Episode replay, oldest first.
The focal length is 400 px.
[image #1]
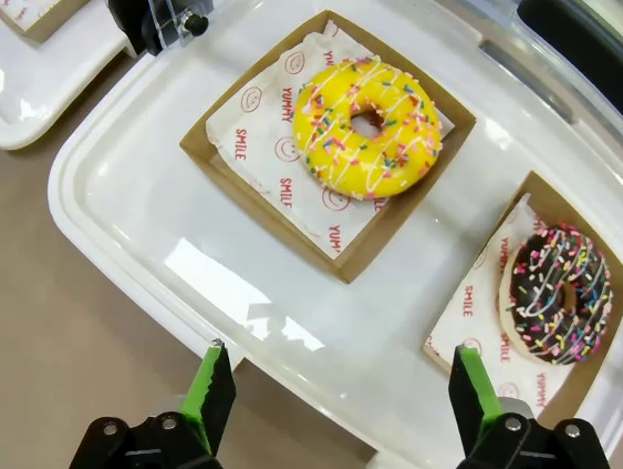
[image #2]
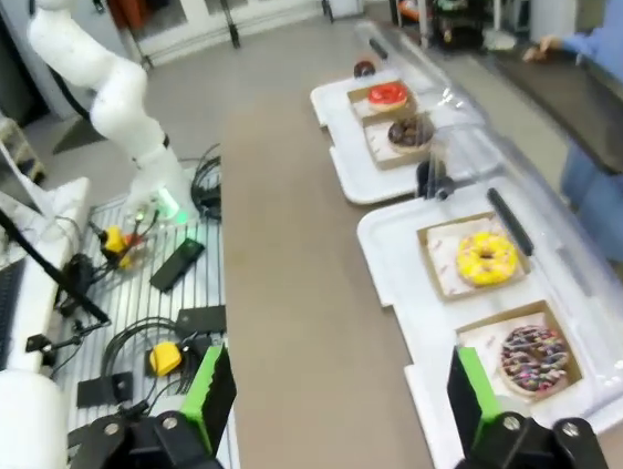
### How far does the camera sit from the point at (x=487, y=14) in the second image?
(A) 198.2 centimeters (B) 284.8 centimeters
(B) 284.8 centimeters

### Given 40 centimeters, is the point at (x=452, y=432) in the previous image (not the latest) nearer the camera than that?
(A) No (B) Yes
(B) Yes

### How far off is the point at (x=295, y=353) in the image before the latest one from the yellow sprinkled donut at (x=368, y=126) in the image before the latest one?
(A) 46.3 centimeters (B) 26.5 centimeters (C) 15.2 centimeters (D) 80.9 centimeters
(C) 15.2 centimeters

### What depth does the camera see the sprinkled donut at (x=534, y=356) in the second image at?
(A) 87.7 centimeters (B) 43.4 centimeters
(B) 43.4 centimeters

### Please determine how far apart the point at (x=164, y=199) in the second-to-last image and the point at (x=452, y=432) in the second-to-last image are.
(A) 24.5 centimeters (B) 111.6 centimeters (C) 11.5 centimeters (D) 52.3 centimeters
(A) 24.5 centimeters

